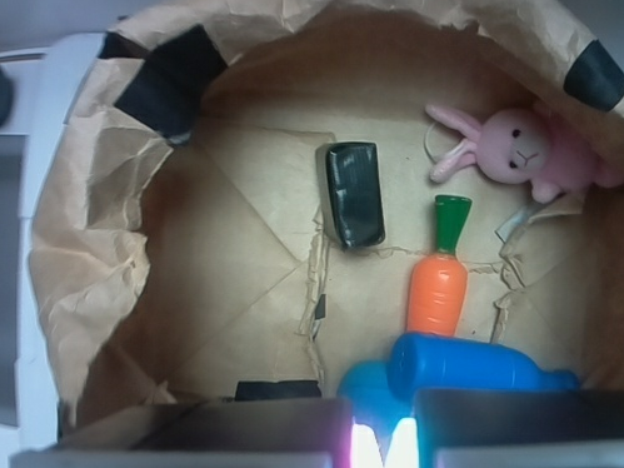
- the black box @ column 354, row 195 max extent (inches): 2.1
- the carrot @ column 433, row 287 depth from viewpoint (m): 0.223
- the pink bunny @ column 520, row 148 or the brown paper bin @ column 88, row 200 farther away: pink bunny
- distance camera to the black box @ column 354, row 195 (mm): 209
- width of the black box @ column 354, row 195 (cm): 2.6
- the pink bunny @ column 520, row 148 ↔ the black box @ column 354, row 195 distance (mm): 90
